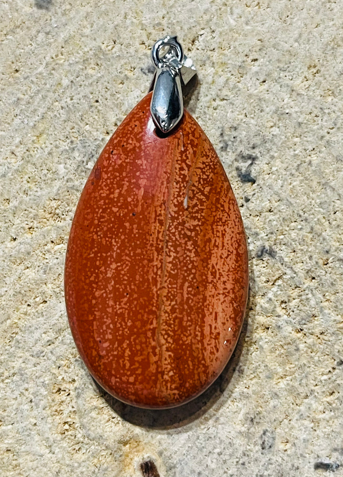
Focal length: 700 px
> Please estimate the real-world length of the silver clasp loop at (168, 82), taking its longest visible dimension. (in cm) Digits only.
1.5
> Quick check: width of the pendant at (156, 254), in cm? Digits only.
2.7
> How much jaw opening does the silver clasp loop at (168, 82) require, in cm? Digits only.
0.6
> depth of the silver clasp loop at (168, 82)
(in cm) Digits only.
10.5
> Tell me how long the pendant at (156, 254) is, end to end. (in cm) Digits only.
5.5
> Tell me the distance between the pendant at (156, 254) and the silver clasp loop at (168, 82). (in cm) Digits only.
2.6
